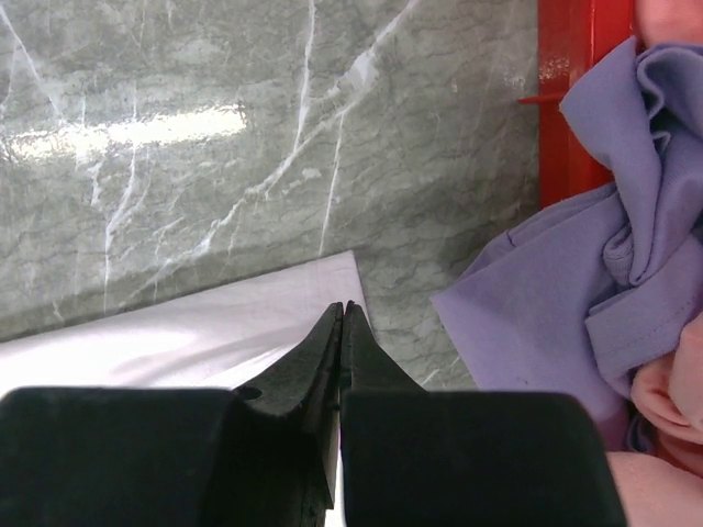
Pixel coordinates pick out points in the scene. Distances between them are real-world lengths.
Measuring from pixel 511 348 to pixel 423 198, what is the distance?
0.089 m

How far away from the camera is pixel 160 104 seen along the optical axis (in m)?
0.202

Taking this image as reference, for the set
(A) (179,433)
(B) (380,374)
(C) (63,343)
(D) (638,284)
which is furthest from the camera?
(C) (63,343)

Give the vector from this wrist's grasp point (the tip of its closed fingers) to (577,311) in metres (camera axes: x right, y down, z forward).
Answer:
(0.081, -0.001, 0.001)

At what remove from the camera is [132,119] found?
0.203m

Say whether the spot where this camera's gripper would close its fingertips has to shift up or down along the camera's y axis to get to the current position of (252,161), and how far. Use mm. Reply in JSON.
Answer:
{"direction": "up", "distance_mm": 67}

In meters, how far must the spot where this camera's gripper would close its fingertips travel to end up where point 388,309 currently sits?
0.094

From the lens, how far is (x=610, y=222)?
14.2 cm

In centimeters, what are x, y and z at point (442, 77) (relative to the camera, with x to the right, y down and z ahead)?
(4.0, -8.9, 20.8)

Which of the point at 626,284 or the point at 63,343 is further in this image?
the point at 63,343

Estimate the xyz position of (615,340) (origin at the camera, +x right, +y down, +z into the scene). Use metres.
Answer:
(0.085, 0.027, 0.143)

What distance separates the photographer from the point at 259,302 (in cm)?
23.1

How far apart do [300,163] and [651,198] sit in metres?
0.148

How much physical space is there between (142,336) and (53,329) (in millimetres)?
49

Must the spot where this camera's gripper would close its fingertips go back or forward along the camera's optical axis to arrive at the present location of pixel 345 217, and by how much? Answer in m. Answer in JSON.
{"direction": "forward", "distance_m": 0.075}

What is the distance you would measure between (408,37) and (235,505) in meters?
0.210

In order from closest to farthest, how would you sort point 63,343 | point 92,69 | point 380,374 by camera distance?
point 380,374 → point 92,69 → point 63,343

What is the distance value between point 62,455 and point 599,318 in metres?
0.153

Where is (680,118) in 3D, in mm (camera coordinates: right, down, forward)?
(98, -44, 130)

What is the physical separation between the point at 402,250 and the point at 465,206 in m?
0.040

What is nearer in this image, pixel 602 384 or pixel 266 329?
pixel 602 384

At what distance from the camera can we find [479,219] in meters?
0.229

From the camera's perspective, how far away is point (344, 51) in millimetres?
201

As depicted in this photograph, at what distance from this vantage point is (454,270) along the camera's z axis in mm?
237

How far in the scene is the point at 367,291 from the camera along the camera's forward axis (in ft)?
0.777

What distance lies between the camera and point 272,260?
228mm
